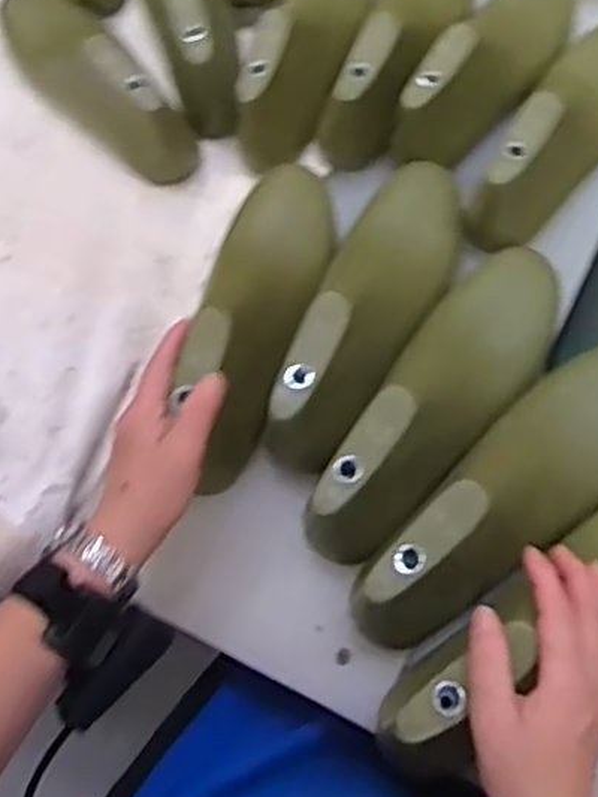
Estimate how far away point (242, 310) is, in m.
0.569
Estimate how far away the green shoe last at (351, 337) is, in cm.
60.0
